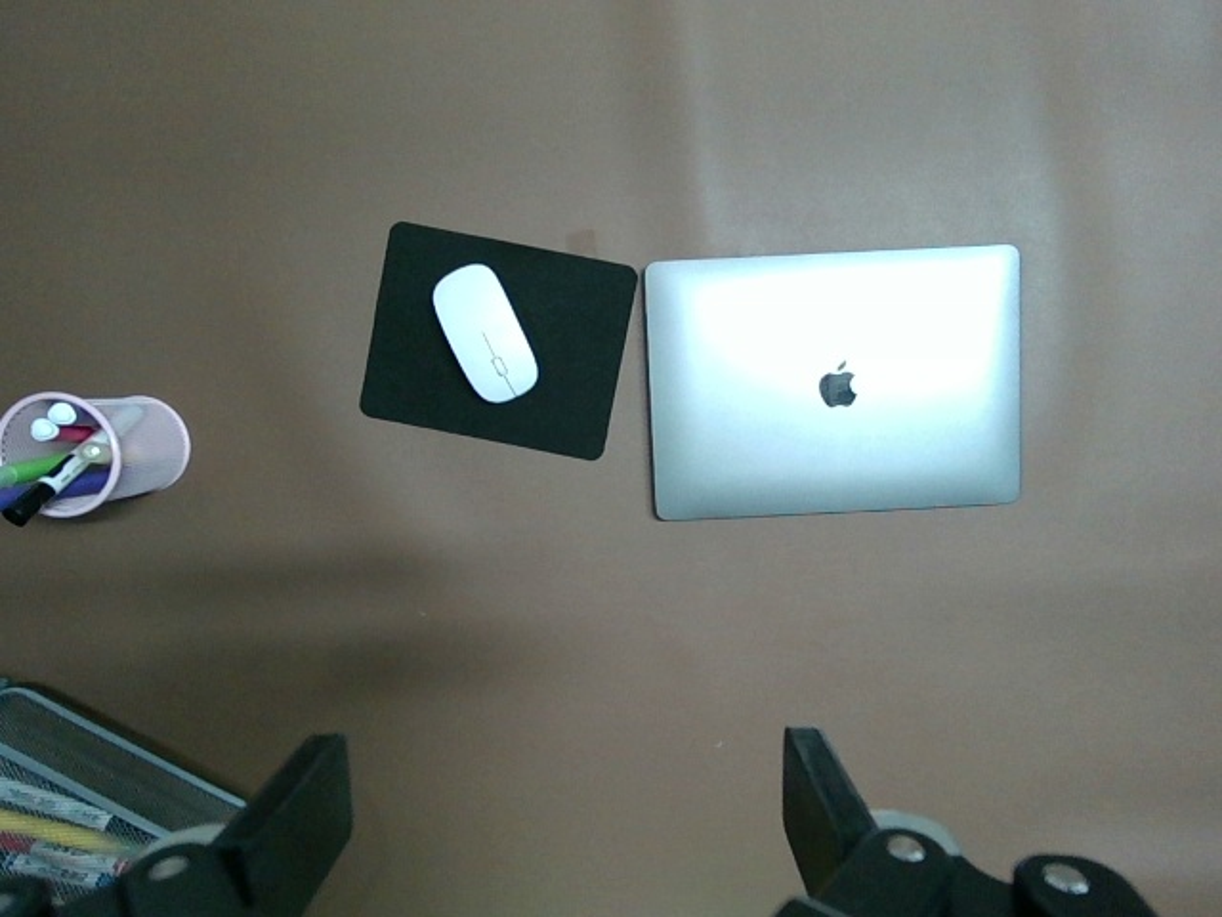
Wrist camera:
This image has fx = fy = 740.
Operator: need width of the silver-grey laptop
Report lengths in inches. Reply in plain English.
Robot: Best guess: 8.2 in.
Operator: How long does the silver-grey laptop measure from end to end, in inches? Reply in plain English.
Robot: 11.9 in.
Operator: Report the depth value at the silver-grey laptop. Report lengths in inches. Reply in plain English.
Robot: The silver-grey laptop sits about 23.7 in away.
